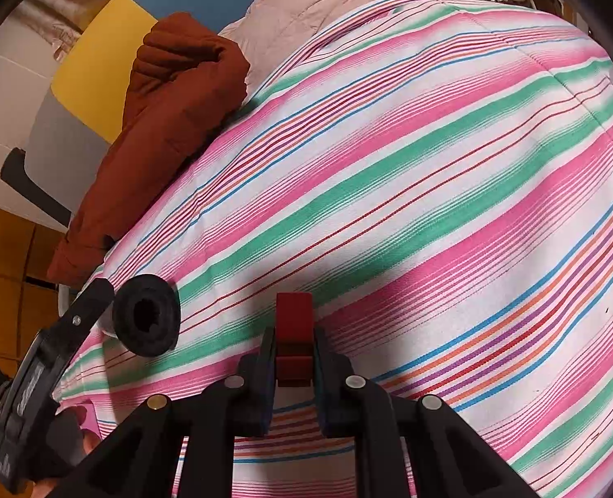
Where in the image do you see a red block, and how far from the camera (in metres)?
(294, 324), 0.107 metres

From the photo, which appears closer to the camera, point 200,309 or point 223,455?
point 223,455

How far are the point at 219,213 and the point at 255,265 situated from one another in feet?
0.189

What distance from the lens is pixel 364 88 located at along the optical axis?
0.156 metres

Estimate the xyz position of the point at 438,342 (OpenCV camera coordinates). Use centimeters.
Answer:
(6.1, 4.2, 9.7)

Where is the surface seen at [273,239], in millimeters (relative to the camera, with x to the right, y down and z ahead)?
(-20, -6, 151)

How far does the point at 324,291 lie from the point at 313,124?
0.387 feet

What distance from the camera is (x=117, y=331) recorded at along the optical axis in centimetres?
13.7

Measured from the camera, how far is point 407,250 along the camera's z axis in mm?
116

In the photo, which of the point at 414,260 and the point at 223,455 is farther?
the point at 414,260

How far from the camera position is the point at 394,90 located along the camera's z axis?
0.474 feet

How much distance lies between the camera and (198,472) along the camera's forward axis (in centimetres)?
3.7

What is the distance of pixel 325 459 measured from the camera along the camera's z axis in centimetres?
9.7

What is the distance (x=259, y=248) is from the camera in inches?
6.06

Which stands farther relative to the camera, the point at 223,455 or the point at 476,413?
the point at 476,413

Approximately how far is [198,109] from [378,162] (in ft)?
0.476

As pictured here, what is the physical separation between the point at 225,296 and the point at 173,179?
15.1 centimetres

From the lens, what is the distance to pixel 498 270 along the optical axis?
3.64 inches
